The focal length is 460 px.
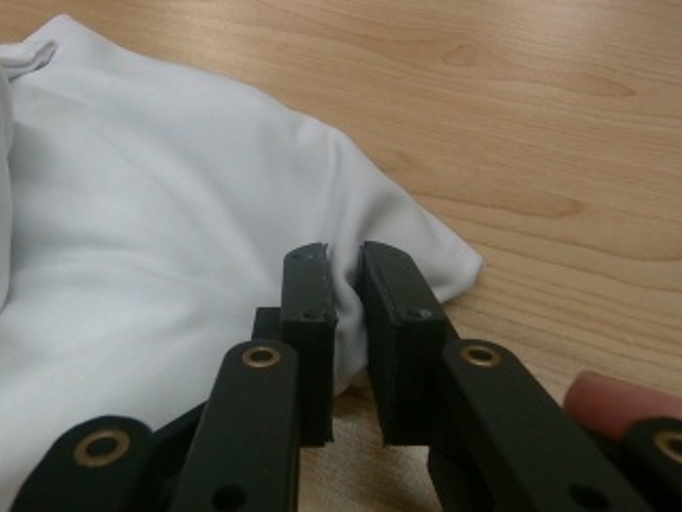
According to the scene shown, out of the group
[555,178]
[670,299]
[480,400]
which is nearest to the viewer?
[480,400]

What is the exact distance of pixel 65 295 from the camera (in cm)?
9.6

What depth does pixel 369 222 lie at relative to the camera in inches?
4.21

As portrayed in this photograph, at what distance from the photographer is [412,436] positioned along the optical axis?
77 millimetres

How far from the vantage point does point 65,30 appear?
0.17 metres

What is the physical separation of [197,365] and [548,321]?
85 mm

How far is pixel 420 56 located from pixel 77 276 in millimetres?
139

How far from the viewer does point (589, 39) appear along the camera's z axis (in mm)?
180

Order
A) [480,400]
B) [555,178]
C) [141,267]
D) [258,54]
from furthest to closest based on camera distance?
1. [258,54]
2. [555,178]
3. [141,267]
4. [480,400]

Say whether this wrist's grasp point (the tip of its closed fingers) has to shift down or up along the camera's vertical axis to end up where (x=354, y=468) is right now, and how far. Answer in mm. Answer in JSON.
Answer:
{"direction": "down", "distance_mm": 39}

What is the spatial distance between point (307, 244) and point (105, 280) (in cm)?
4.5

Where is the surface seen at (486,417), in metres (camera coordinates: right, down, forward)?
(0.018, 0.020, 0.059)

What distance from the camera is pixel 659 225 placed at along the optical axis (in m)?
0.13

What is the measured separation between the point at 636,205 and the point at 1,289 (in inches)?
6.49

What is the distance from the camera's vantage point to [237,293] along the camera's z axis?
0.10 metres

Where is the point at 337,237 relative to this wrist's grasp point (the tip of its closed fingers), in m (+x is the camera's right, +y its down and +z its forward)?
(-0.001, -0.010, -0.009)

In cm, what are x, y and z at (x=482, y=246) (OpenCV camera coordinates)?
(3.8, -0.3, 12.9)

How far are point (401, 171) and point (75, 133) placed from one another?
0.327ft

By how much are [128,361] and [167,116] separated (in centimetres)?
8.0

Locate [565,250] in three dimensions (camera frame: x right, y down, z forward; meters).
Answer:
(0.060, -0.001, 0.129)

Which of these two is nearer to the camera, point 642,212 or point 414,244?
point 414,244

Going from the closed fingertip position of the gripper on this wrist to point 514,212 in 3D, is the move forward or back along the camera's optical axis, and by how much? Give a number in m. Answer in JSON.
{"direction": "forward", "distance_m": 0.023}

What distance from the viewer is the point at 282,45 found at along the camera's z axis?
0.577ft

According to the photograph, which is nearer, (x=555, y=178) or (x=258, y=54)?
(x=555, y=178)

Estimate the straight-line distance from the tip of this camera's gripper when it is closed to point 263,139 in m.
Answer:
0.04

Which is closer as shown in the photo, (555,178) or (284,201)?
(284,201)

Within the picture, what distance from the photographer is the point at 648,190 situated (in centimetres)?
14.1
